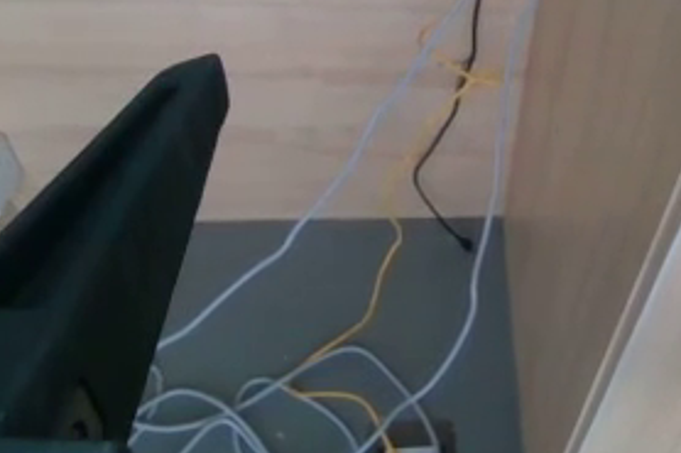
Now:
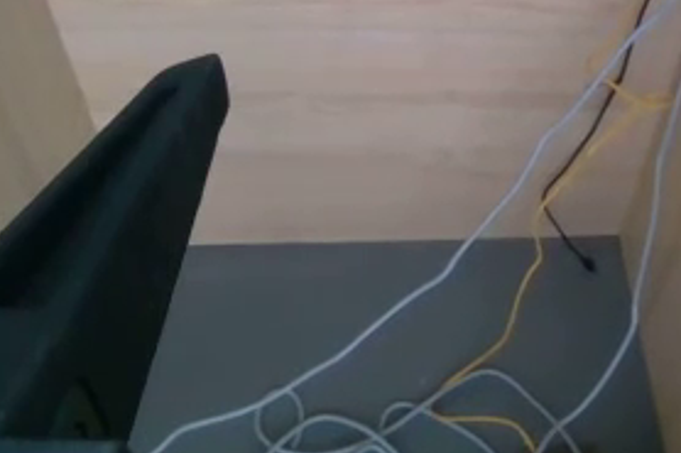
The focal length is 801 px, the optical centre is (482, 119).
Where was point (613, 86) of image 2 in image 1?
[452, 63]
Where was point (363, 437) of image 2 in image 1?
[216, 411]
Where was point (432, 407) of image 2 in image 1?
[290, 383]
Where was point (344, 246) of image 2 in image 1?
[224, 222]
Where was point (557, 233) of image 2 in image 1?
[431, 214]
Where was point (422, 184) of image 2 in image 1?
[292, 162]
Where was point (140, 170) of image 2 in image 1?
on the gripper
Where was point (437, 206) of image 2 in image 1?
[311, 184]
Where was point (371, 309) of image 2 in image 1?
[242, 284]
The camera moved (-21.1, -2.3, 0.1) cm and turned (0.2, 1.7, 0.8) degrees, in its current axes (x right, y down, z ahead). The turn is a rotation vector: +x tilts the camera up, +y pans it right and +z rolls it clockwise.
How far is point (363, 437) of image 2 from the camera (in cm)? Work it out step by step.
In image 1: (216, 411)
Lens distortion: small
Corrected for the turn = (216, 411) rotated by (-0.2, -1.7, -0.8) degrees = (193, 421)
Shift in x = 193 − 363 = -170 px
Pixels from centre = 193 − 482 = -289 px
Depth = (focal length × move right − pixels from centre × move ahead) / shift = (801 × (-21.1) − (-289) × 0.1) / (-170) = (-16901.1 − (-28.9)) / (-170) = -16872.2 / (-170) = 99.2 cm
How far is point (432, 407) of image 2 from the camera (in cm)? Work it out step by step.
In image 1: (290, 383)
Lens distortion: small
Corrected for the turn = (290, 383) rotated by (-0.2, -1.7, -0.8) degrees = (268, 391)
Shift in x = 268 − 432 = -164 px
Pixels from centre = 268 − 482 = -214 px
Depth = (focal length × move right − pixels from centre × move ahead) / shift = (801 × (-21.1) − (-214) × 0.1) / (-164) = (-16901.1 − (-21.4)) / (-164) = -16879.7 / (-164) = 102.9 cm
